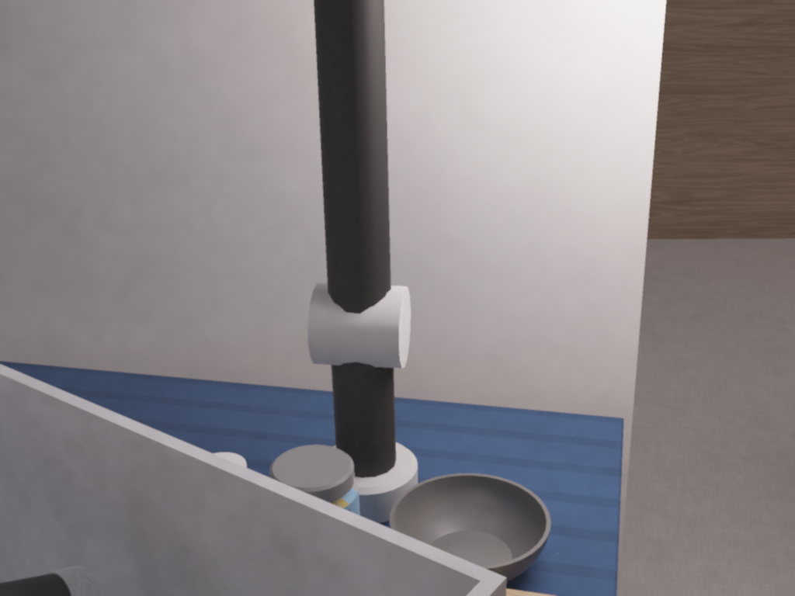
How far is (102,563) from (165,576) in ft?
0.182

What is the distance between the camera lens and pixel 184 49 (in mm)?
974

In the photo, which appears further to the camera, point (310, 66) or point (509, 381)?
point (509, 381)

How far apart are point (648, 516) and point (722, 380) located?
0.589 metres

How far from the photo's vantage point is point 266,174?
3.299ft

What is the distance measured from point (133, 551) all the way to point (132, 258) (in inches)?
24.03

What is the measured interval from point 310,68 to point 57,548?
54.3 cm

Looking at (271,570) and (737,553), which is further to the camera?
(737,553)

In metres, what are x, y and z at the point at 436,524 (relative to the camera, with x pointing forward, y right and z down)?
(0.752, 0.030, 0.173)

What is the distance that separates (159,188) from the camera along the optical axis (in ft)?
3.413

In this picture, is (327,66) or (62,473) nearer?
(62,473)

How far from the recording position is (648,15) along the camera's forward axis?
2.834 ft

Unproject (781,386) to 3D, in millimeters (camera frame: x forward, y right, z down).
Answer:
(2226, 868, 199)

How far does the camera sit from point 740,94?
2950 millimetres

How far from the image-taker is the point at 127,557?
1.715ft

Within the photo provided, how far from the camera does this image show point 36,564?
591 millimetres

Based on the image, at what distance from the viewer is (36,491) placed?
22.02 inches
